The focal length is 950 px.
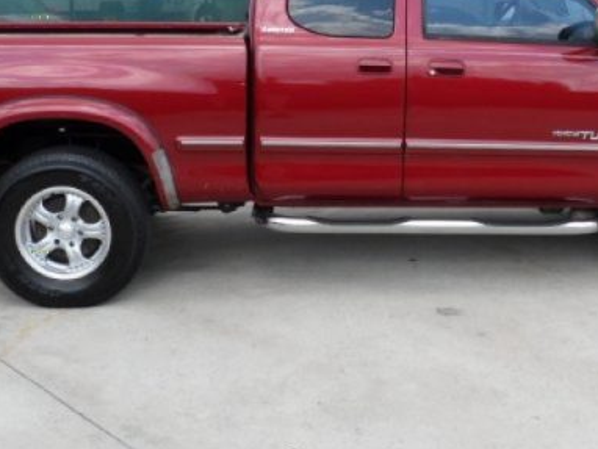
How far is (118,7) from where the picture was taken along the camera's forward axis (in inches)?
555

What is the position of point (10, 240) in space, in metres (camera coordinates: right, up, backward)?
(-1.47, -0.08, -4.92)

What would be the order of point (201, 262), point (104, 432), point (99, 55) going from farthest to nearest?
point (201, 262), point (99, 55), point (104, 432)

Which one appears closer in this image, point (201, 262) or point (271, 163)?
point (271, 163)

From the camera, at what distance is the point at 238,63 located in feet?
15.6

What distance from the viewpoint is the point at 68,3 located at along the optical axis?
13934 mm

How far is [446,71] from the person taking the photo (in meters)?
4.78

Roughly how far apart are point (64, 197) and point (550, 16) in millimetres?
2711

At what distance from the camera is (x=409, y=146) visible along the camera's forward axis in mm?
4877

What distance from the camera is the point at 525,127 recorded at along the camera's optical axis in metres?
4.85

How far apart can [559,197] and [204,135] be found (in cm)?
192

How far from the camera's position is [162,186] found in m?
4.92

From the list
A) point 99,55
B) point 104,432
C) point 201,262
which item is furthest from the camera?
point 201,262

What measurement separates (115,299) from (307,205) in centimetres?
115

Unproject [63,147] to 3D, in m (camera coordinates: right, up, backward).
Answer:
(-1.22, 0.40, -4.98)

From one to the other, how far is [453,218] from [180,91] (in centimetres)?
157

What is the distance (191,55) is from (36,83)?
2.55 ft

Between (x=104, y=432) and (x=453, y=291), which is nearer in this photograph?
(x=104, y=432)

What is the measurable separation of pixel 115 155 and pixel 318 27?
1.34 metres

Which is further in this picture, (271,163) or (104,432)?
(271,163)

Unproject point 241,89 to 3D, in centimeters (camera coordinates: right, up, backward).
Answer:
(-29, 68, -477)

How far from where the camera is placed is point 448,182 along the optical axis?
4975mm

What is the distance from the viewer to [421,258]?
19.0 ft
